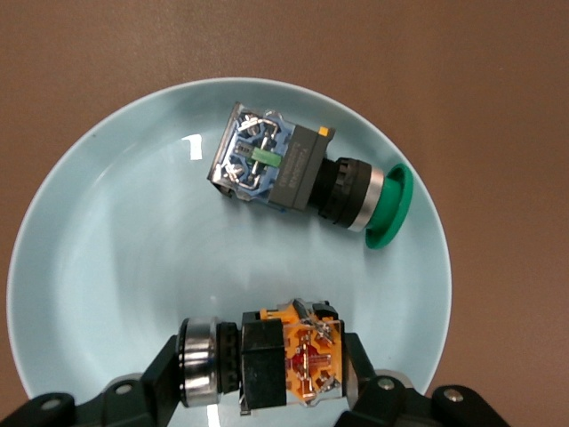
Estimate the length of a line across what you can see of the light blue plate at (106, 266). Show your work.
Actual span ≈ 17.4 cm
Opposite edges: (16, 244), (442, 232)
Span in pixels = √((442 − 16)² + (244 − 232)²) = 426 px
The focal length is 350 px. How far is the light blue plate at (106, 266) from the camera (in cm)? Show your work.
Depth = focal length × actual span / span in pixels = 350 × 17.4 / 426 = 14.3 cm
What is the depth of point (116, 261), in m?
0.15
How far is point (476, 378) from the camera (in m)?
0.18
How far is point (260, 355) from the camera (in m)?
0.13
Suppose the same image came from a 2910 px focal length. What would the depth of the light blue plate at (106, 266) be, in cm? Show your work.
Depth = focal length × actual span / span in pixels = 2910 × 17.4 / 426 = 118.9 cm
